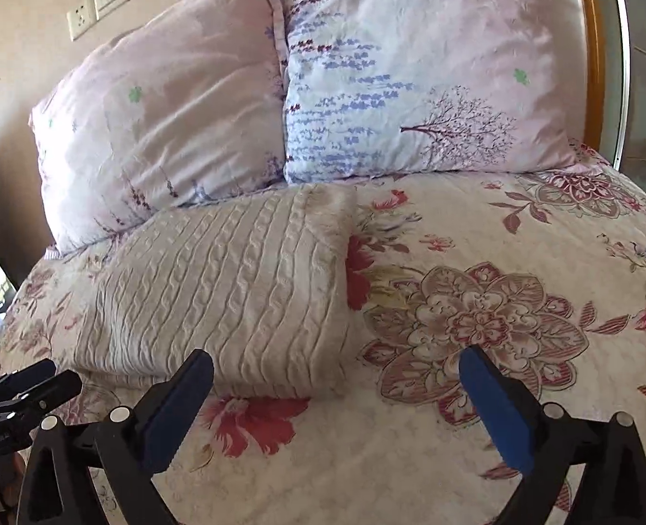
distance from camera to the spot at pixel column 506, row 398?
Approximately 6.8 cm
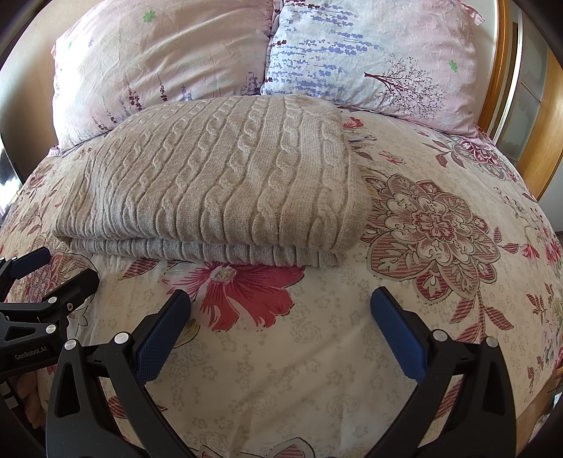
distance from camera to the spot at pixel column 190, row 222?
Approximately 9.8 cm
